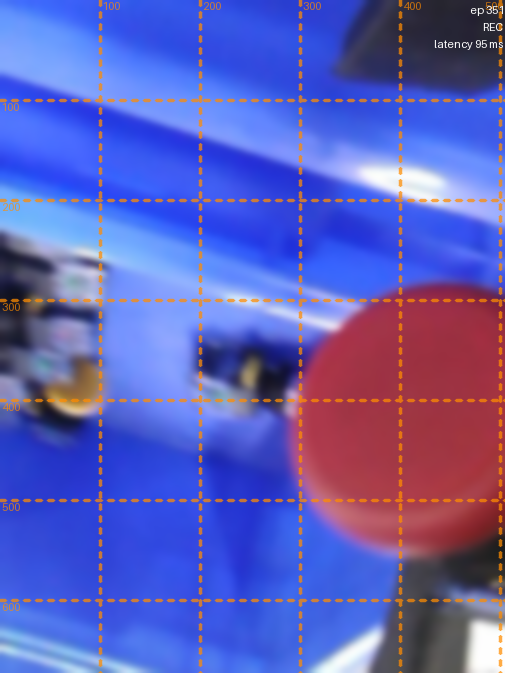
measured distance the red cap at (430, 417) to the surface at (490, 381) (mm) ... 10
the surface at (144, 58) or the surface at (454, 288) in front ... surface at (454, 288)
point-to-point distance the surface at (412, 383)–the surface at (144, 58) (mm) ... 71
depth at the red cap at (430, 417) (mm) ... 127
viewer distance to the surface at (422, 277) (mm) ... 220
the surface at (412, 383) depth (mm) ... 130
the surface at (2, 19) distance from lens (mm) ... 154
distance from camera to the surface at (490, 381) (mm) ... 123
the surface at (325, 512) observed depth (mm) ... 134
